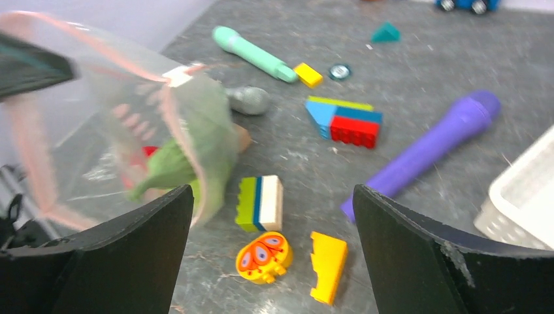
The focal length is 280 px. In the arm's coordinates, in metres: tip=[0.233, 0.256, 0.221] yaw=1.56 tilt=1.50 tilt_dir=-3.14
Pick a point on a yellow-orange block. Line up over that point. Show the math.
Yellow-orange block: at (310, 78)
Going straight down, the gripper lands at: (319, 270)
Gap right in the image ≈ 0.012 m (measured parallel to the ground, though from here the point appears left of the landing spot)
Gap up in the image ≈ 0.310 m
Image right, in the arm's axes = (cos(yaw), sin(yaw)) = (cos(1.56), sin(1.56)) = (0.011, 1.000)
Image up, in the arm's axes = (-sin(yaw), cos(yaw)) = (-1.000, 0.011)
Move = gap right · image right + gap up · image up = 0.012 · (0.011, 1.000) + 0.310 · (-1.000, 0.011) = (-0.310, 0.015) m
Goal = tip + move = (0.233, 0.256) + (-0.310, 0.015) = (-0.077, 0.271) m
Length of the move = √((-0.310)² + 0.015²) = 0.310 m
Lined up already (within 0.02 m)? 0.310 ≥ 0.02, so no
